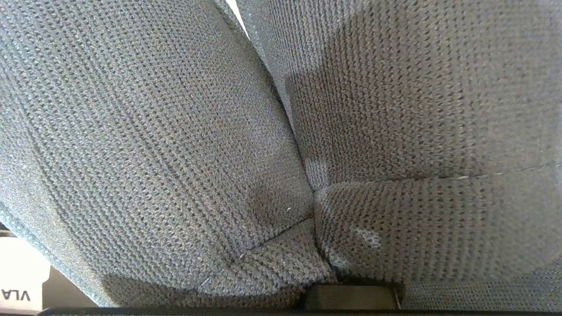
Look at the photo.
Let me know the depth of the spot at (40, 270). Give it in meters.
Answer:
0.334 m
